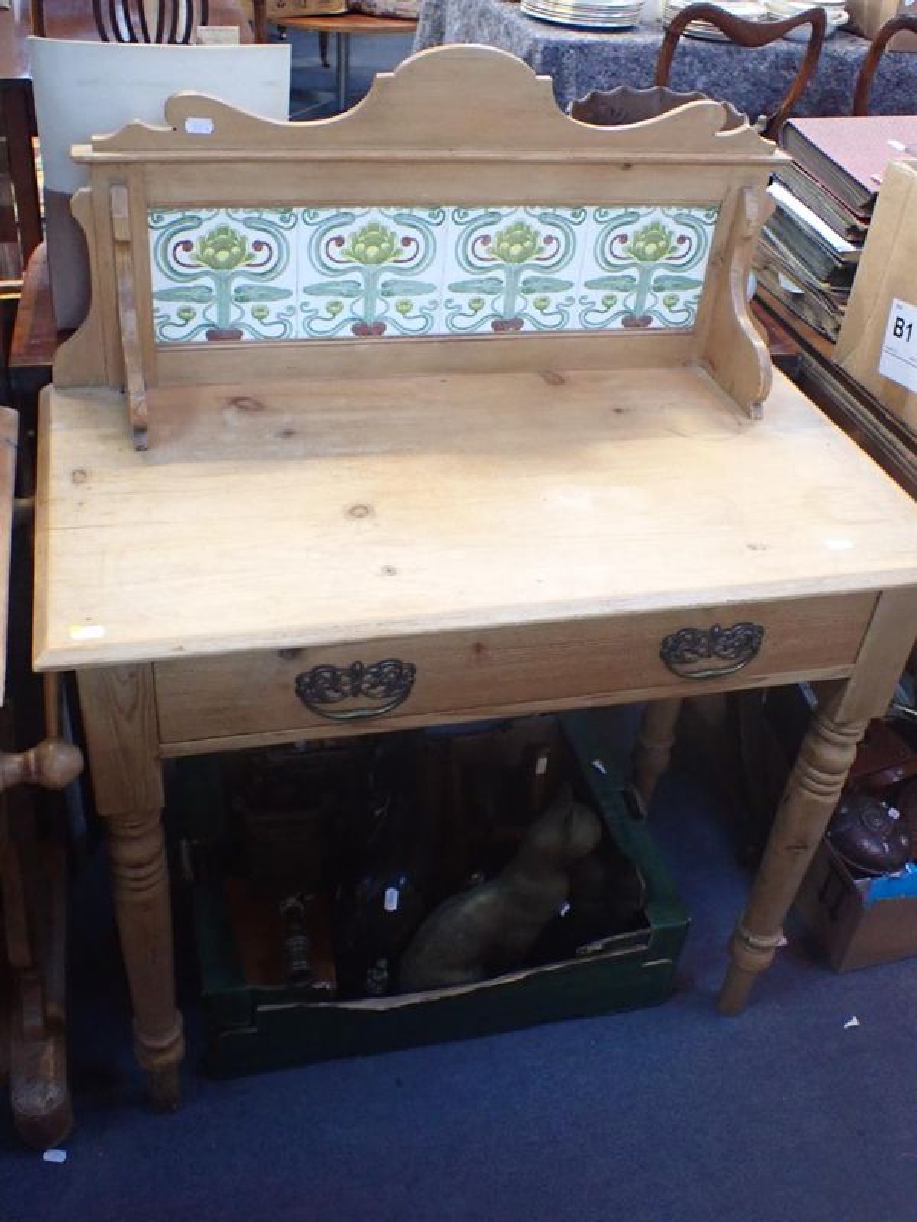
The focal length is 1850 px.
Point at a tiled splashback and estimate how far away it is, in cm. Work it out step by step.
Location: (424, 271)
Edges: (153, 275), (703, 266)
Apparent span = √((703 − 153)² + (275 − 266)²) = 550 px
Physical span ≈ 63.7 cm
Distance = focal length × physical span / apparent span = 1850 × 63.7 / 550 = 214.3 cm
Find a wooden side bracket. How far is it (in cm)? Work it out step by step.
Location: (127, 315)
Edges: (115, 184), (139, 446)
Apparent span = √((139 − 115)² + (446 − 184)²) = 263 px
Physical span ≈ 28.8 cm
Distance = focal length × physical span / apparent span = 1850 × 28.8 / 263 = 202.6 cm
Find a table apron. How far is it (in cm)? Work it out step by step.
Location: (502, 672)
Edges: (159, 709), (868, 623)
Apparent span = √((868 − 159)² + (709 − 623)²) = 714 px
Physical span ≈ 74.0 cm
Distance = focal length × physical span / apparent span = 1850 × 74.0 / 714 = 191.7 cm
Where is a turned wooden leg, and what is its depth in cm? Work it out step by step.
Location: (136, 859)
Edges: (115, 669), (167, 1106)
Apparent span = √((167 − 115)² + (1106 − 669)²) = 440 px
Physical span ≈ 46.2 cm
Distance = focal length × physical span / apparent span = 1850 × 46.2 / 440 = 194.2 cm
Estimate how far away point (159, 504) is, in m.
1.93
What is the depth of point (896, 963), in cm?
254.8
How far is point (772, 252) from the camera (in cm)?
265.1
